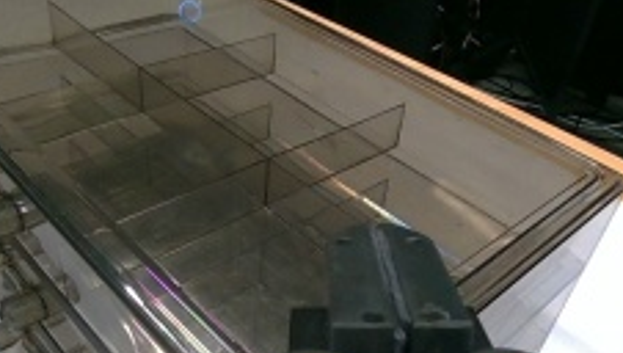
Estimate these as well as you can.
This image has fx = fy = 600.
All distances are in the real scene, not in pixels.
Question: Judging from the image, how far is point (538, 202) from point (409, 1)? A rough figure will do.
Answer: My estimate is 1.49 meters.

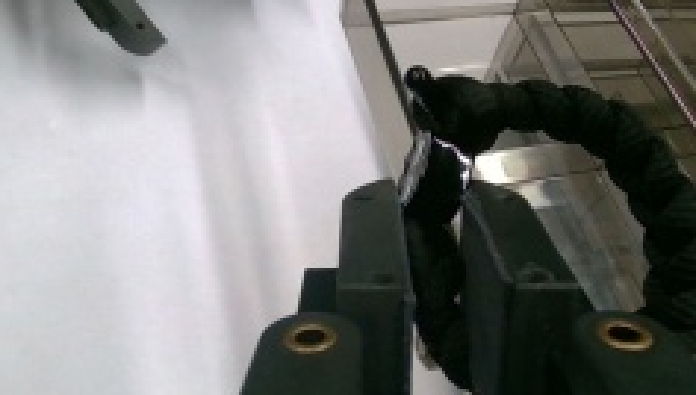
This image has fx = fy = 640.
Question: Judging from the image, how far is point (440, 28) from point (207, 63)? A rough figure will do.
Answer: My estimate is 0.11 meters.

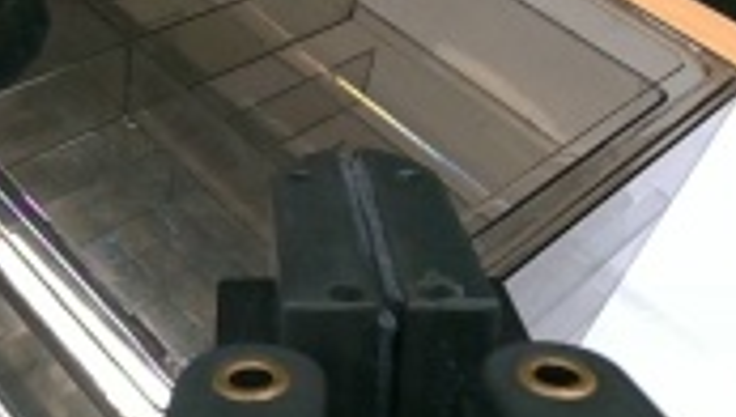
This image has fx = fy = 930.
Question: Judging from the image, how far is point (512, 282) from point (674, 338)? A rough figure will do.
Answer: My estimate is 0.17 meters.

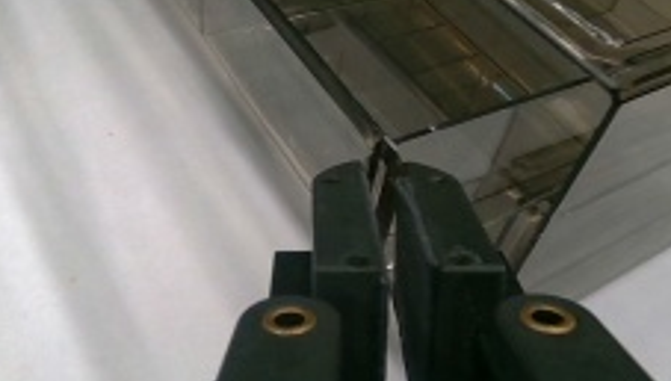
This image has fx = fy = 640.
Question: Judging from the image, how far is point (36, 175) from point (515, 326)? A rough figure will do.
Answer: My estimate is 0.19 meters.

